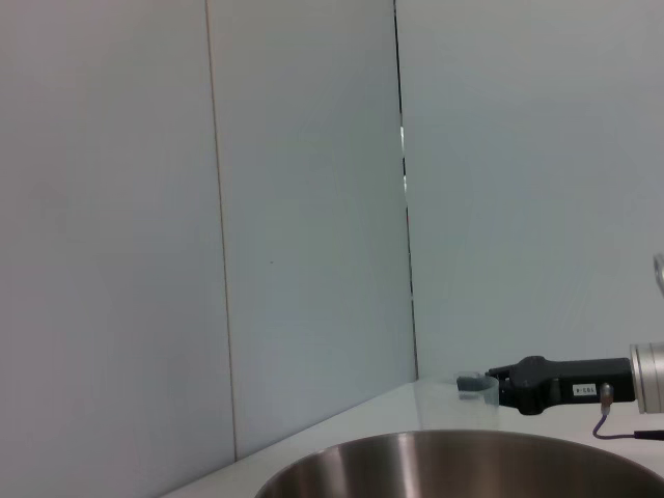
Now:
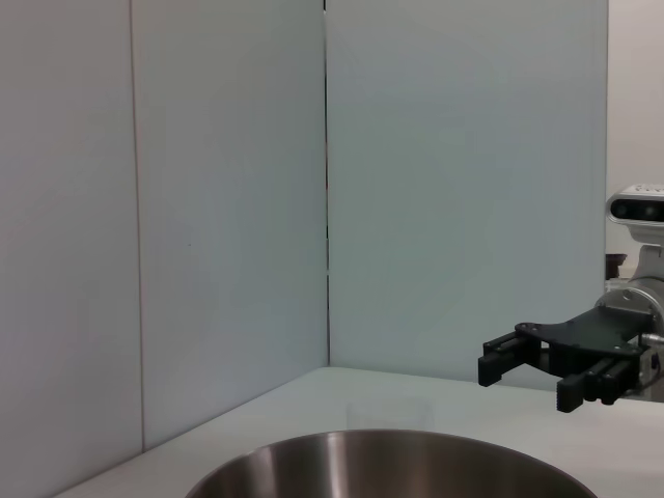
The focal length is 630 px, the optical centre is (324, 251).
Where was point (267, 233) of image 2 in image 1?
[346, 249]
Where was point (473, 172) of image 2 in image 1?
[554, 174]
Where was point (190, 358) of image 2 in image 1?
[276, 371]
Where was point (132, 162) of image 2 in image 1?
[213, 187]
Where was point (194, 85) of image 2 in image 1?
[268, 111]
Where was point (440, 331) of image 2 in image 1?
[530, 339]
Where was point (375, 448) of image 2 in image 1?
[446, 448]
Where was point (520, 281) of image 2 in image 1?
[612, 284]
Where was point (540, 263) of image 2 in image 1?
[632, 263]
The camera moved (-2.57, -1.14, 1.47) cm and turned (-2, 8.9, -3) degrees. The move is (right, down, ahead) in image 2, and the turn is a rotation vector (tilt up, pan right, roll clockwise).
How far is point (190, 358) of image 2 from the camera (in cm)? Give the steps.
Match in image 1: (276, 371)
Lens distortion: small
With the camera's turn undone = (276, 371) rotated by (2, -8.9, 3) degrees = (170, 346)
Disparity in x = 170 - 190 = -20 px
Pixels from centre = 170 - 324 = -154 px
Depth = (focal length * move right - pixels from centre * move ahead) / disparity = (630 * (-2.57) - (-154) * 1.47) / (-20) = (-1619.1 - (-226.38)) / (-20) = -1392.72 / (-20) = 69.6 cm
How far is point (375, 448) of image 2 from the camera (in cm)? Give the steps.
Match in image 1: (446, 448)
Lens distortion: small
With the camera's turn undone = (446, 448) rotated by (2, -8.9, 3) degrees = (336, 424)
Disparity in x = 336 - 375 = -39 px
Pixels from centre = 336 - 324 = 12 px
Depth = (focal length * move right - pixels from centre * move ahead) / disparity = (630 * (-2.57) - 12 * 1.47) / (-39) = (-1619.1 - 17.64) / (-39) = -1636.74 / (-39) = 42.0 cm
